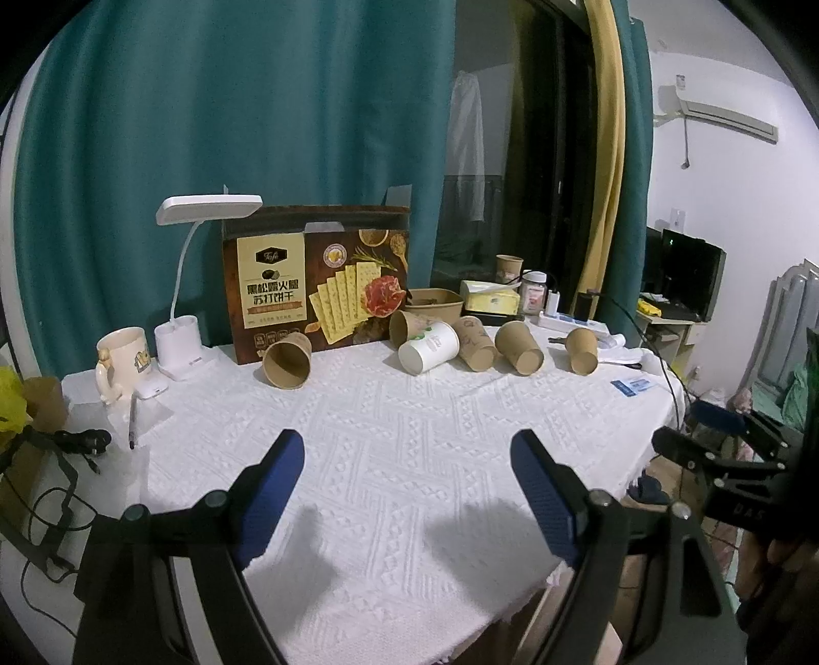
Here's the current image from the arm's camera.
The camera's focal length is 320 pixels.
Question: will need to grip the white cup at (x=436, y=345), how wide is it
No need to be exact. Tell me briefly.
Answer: The white cup at (x=436, y=345) is roughly 0.06 m across.

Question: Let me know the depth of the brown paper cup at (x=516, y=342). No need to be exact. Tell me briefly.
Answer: The brown paper cup at (x=516, y=342) is at a depth of 0.52 m.

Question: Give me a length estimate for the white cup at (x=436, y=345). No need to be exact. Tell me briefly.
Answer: The physical length of the white cup at (x=436, y=345) comes to roughly 0.10 m.

